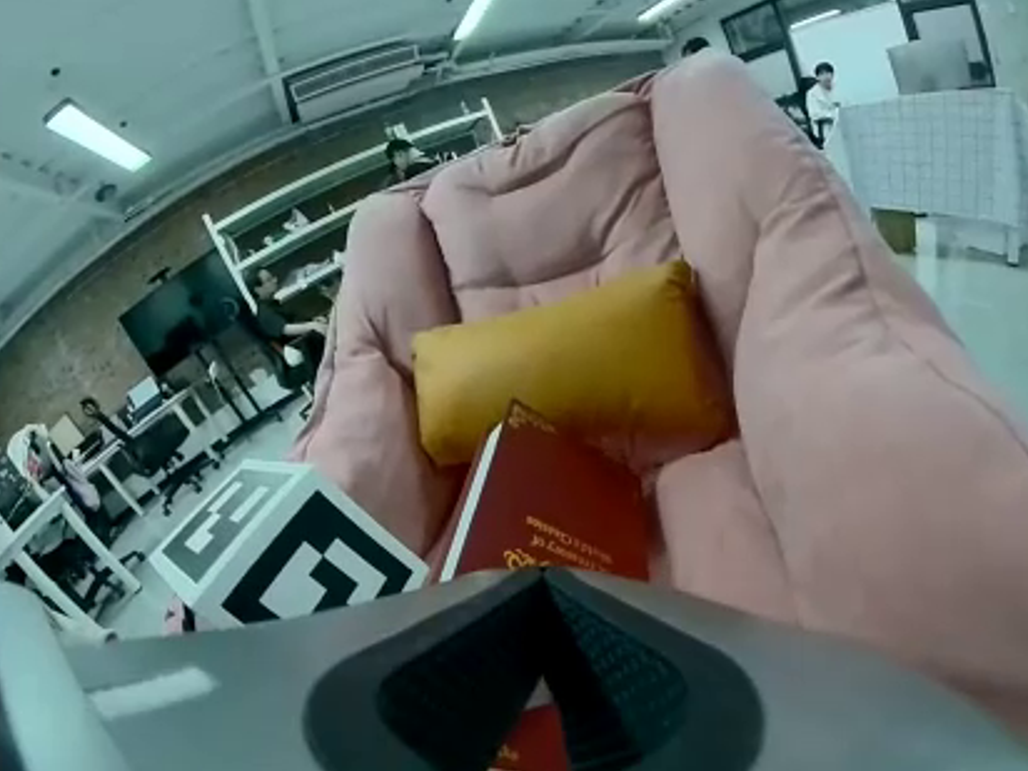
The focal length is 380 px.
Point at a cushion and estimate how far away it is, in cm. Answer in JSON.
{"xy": [615, 363], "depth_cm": 37.1}
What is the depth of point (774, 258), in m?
0.288
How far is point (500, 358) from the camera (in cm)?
40.0
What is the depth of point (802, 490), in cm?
20.1
